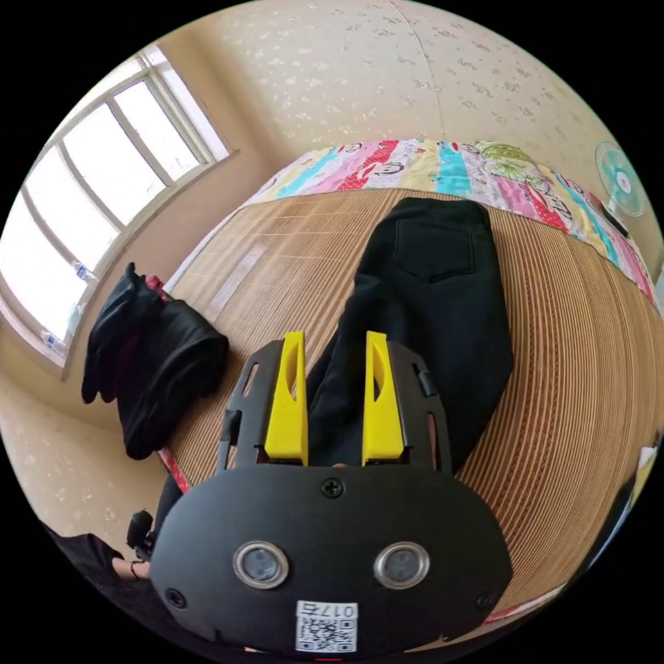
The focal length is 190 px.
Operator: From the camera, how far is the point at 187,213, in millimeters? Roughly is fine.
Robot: Depth: 796 mm.
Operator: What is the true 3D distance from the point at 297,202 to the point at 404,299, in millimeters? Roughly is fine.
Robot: Approximately 518 mm.
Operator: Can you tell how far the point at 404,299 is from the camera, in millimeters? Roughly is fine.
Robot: It's 208 mm away.
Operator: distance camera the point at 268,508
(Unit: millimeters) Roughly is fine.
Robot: Depth: 39 mm.
